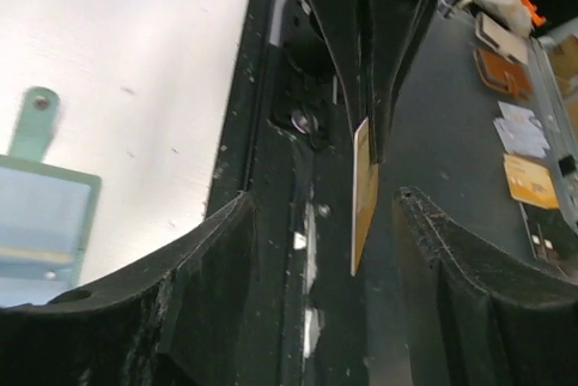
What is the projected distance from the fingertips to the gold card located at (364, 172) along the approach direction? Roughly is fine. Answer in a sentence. The axial distance from the jaws to the gold card located at (364, 172) is 35 millimeters.
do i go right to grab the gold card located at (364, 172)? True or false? True
